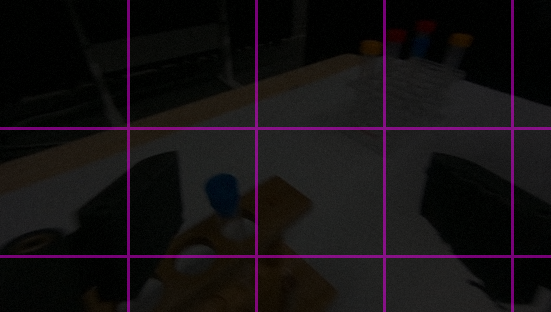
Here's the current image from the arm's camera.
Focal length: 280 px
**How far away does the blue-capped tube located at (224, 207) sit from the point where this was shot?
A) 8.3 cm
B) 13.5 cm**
B)

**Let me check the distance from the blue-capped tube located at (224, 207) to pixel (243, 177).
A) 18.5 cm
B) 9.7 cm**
A)

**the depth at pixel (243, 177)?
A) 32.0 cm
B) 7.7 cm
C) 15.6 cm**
A)

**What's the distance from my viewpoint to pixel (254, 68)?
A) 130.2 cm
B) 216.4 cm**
B)

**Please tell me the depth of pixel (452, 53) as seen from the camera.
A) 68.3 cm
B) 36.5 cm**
B)

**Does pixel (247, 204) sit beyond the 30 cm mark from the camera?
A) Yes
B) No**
B)

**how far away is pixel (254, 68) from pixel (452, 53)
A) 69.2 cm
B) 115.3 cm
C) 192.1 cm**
C)

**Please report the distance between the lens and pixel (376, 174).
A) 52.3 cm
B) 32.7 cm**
B)

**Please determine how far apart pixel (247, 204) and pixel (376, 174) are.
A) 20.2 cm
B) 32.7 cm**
A)

